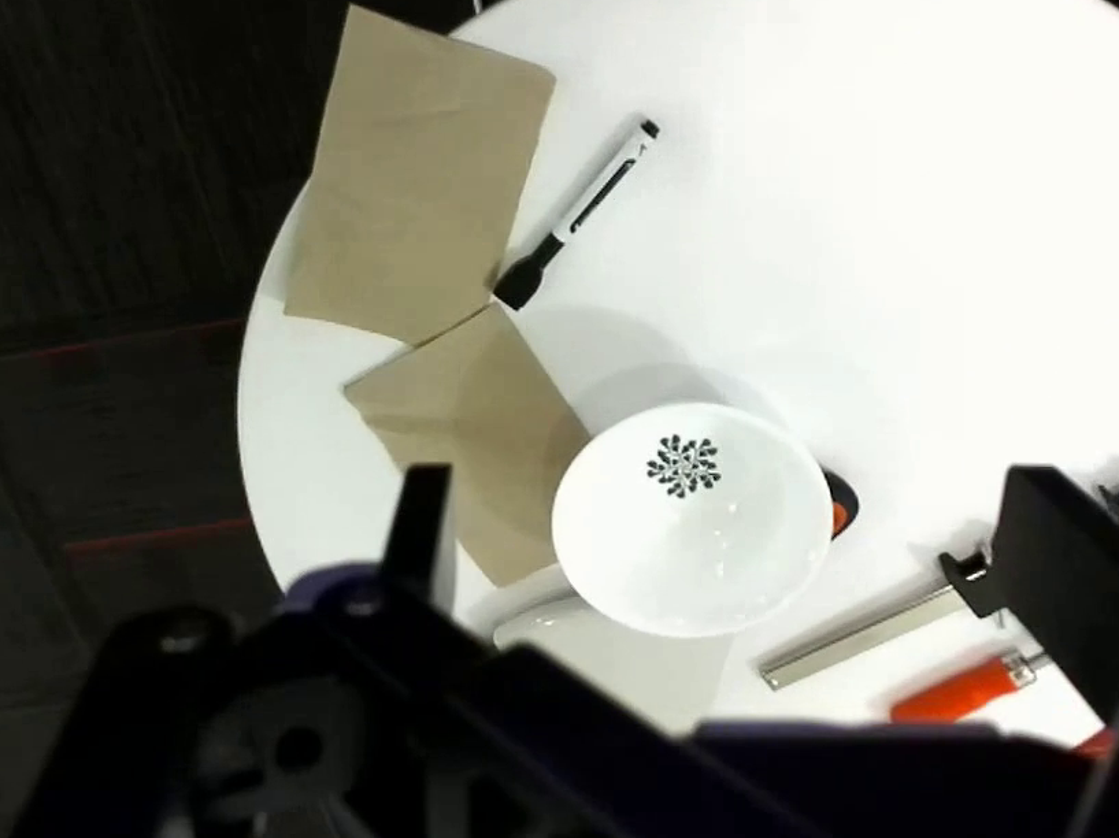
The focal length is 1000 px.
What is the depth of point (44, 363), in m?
1.31
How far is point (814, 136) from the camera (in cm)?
50.1
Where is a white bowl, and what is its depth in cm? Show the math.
Position in the image: (693, 492)
Endpoints: (552, 521), (830, 521)
Size in pixels = 830 − 552 = 278 px
Actual size ≈ 14.8 cm
Depth = focal length × actual size ÷ size in pixels = 1000 × 14.8 ÷ 278 = 53.2 cm
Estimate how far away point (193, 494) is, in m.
1.39
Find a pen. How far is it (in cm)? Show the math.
Position in the image: (517, 284)
Endpoints: (504, 302), (647, 120)
Size in pixels = √((647 − 504)² + (302 − 120)²) = 231 px
Actual size ≈ 11.6 cm
Depth = focal length × actual size ÷ size in pixels = 1000 × 11.6 ÷ 231 = 50.2 cm
